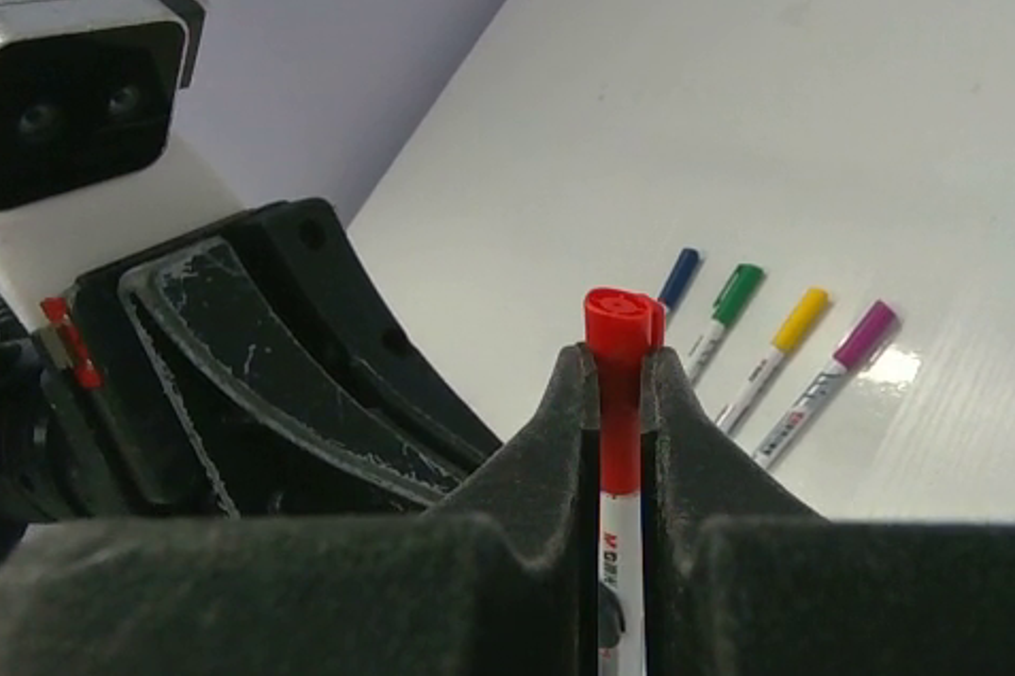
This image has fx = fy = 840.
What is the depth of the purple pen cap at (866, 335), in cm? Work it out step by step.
Real size ≈ 3.9 cm
Opposite edges: (843, 364), (889, 308)
Apparent size = √((889 - 843)² + (364 - 308)²) = 72 px
Depth = focal length × real size / apparent size = 840 × 3.9 / 72 = 45.5 cm
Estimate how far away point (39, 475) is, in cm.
21.0
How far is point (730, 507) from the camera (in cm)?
7.9
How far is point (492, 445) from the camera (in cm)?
19.1
